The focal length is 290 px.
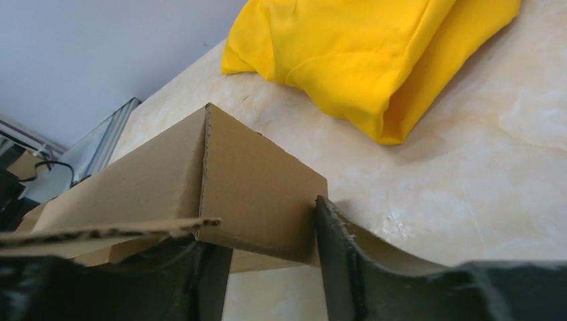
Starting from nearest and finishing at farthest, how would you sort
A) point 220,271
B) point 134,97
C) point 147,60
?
point 220,271, point 147,60, point 134,97

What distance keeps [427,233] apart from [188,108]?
36.1 centimetres

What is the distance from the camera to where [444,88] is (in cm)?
18.1

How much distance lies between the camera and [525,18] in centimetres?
17.4

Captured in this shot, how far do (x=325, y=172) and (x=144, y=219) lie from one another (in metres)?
0.130

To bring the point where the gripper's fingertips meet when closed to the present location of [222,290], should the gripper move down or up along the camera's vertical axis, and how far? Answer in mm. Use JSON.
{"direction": "down", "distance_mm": 29}

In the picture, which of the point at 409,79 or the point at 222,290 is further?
the point at 409,79

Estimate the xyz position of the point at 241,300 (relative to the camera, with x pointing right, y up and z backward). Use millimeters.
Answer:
(-27, -89, -185)

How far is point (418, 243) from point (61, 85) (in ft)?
2.396

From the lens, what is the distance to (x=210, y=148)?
3.84 inches

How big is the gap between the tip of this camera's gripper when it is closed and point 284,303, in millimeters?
64

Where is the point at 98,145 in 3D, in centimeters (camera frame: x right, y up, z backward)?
(-38.1, 3.5, -59.0)

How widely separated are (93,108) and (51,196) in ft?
0.688

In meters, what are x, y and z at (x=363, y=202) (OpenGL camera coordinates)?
(0.047, -0.024, -0.172)

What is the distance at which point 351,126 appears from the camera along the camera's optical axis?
211 millimetres

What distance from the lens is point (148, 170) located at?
111mm

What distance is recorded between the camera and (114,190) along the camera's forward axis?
0.124 metres

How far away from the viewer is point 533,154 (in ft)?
0.438

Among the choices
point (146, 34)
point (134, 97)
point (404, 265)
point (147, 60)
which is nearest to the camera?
point (404, 265)

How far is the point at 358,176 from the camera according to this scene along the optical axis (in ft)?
0.603

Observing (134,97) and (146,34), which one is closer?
(146,34)

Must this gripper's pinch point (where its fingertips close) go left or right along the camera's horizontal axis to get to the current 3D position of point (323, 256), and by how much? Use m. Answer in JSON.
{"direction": "right", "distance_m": 0.021}

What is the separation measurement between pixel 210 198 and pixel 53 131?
2.662ft

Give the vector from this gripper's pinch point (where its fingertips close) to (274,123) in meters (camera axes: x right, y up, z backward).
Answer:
(-0.005, 0.057, -0.120)

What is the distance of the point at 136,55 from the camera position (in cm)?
56.2

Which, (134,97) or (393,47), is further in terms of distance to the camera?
(134,97)

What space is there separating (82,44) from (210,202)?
61.6 cm
